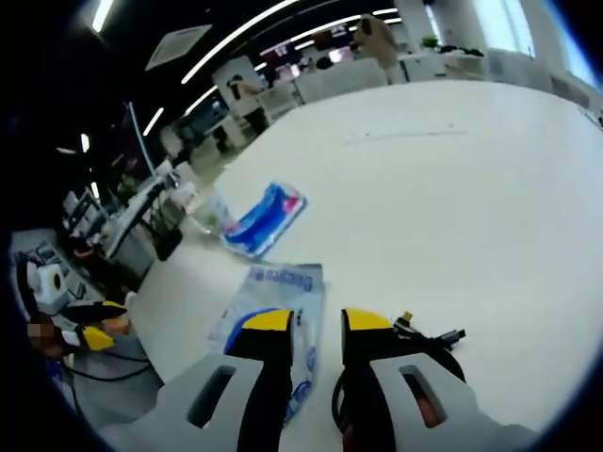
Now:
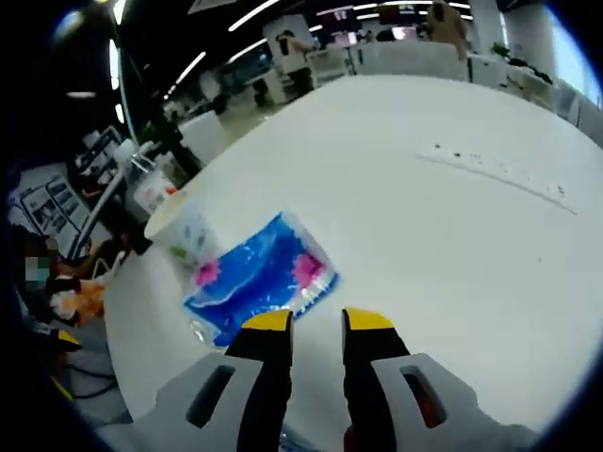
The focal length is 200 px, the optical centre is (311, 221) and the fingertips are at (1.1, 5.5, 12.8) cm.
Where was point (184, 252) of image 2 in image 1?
[215, 219]
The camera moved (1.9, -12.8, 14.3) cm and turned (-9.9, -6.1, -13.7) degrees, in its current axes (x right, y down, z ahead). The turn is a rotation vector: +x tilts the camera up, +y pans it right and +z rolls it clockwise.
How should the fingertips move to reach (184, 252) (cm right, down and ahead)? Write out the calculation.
Same point in image 1: (215, 219)
Lens distortion: too large to triangulate
Depth ~ 18.7 cm
Right of the camera ~ -14.1 cm
Down from the camera ~ 3.5 cm
From the fingertips = (right, down, depth) - fingertips = (-14.1, 3.5, 18.7) - (1.1, 5.5, 12.8) = (-15.2, -2.0, 5.9) cm
Between the fingers? no
